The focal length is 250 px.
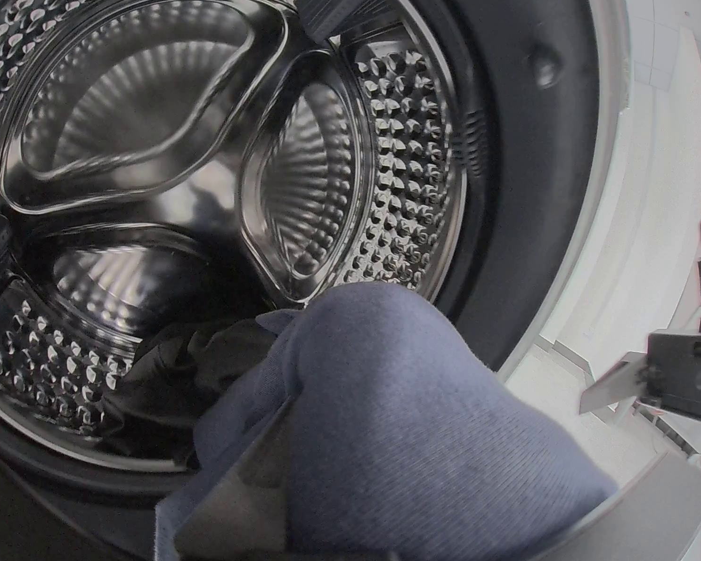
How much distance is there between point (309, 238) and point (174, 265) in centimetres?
20.3

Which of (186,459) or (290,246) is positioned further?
(290,246)

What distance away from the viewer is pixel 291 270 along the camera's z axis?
0.369 m

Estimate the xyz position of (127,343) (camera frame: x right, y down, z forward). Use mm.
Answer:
(-316, 97, 263)

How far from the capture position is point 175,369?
170 millimetres

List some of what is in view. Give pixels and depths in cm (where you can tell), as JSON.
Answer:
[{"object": "cloth", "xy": [419, 425]}, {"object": "steel drum", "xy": [155, 141], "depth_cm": 17.1}]

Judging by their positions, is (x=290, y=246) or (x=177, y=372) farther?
(x=290, y=246)

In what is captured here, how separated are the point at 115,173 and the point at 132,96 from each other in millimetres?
79

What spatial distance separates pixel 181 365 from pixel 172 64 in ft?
0.952

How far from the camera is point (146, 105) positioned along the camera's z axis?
0.151m

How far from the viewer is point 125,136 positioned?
0.153 meters

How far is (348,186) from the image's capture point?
1.277ft

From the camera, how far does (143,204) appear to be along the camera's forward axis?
0.193m

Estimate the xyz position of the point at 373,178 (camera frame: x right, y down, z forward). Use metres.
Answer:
(0.039, -0.164, 0.375)

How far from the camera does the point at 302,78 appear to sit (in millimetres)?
244

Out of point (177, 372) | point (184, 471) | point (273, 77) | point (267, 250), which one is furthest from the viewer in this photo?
point (267, 250)

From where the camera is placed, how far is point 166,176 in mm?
193

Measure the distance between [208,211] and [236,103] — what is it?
122mm
